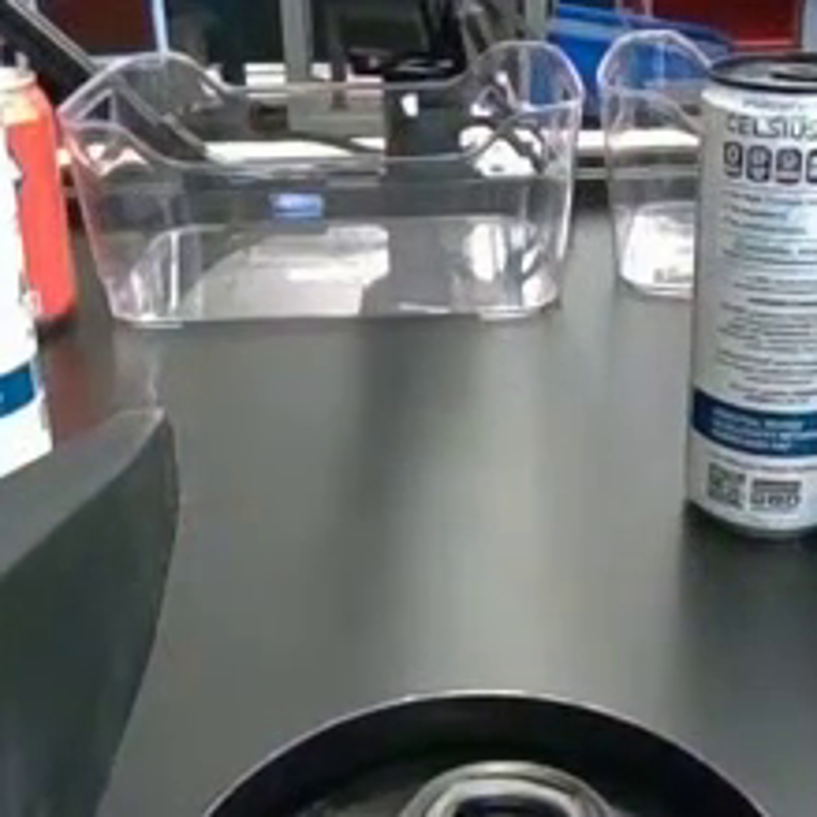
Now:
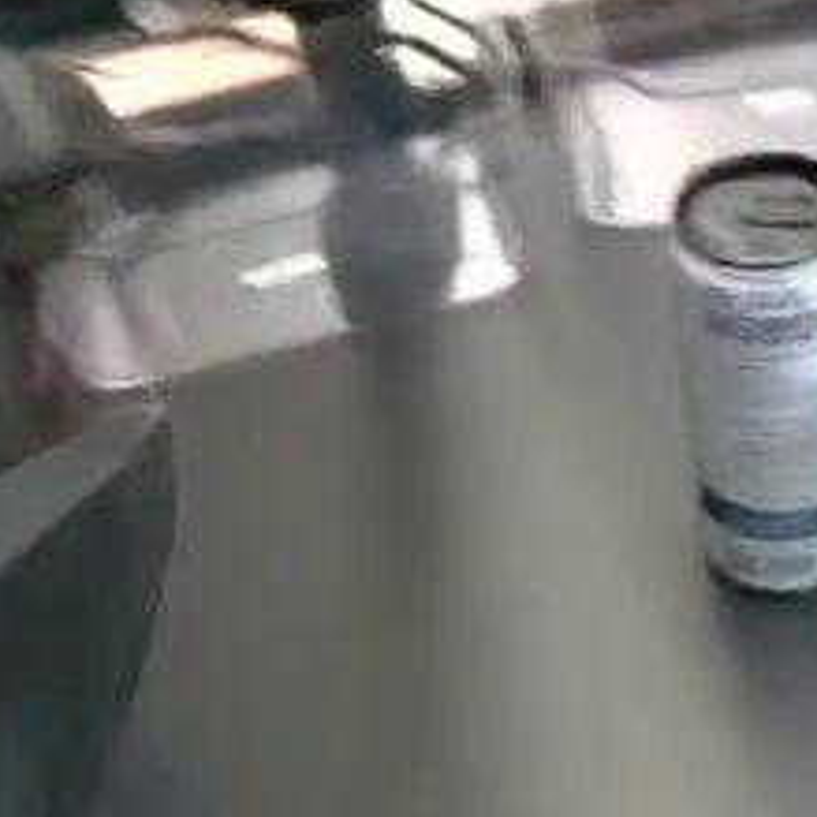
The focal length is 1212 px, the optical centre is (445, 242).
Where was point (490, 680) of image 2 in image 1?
[437, 558]
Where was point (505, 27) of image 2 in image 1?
[580, 153]
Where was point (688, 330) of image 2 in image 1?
[707, 191]
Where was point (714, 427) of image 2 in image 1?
[713, 310]
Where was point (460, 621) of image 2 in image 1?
[419, 514]
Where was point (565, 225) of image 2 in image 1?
[599, 283]
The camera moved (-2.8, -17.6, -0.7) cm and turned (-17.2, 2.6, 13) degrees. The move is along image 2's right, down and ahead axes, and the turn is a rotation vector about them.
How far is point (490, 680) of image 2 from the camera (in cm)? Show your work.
In image 1: (437, 558)
Lens distortion: small
Without the rotation = (437, 558) rotated by (17.2, -2.6, -13) degrees = (412, 190)
Disparity in y = 190 - 680 = -490 px
Pixels from centre = 190 - 242 = -52 px
Depth = (focal length · move down - pixels from centre · move ahead) / disparity = (1212 · (-17.6) - (-52) · (-0.7)) / (-490) = (-21331.2 - 36.4) / (-490) = -21367.6 / (-490) = 43.6 cm
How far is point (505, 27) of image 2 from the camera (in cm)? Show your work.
In image 1: (580, 153)
Lens distortion: small
Without the rotation = (580, 153) rotated by (17.2, -2.6, -13) degrees = (464, -253)
Disparity in y = -253 - 27 = -280 px
Pixels from centre = -253 - 242 = -495 px
Depth = (focal length · move down - pixels from centre · move ahead) / disparity = (1212 · (-17.6) - (-495) · (-0.7)) / (-280) = (-21331.2 - 346.5) / (-280) = -21677.7 / (-280) = 77.4 cm
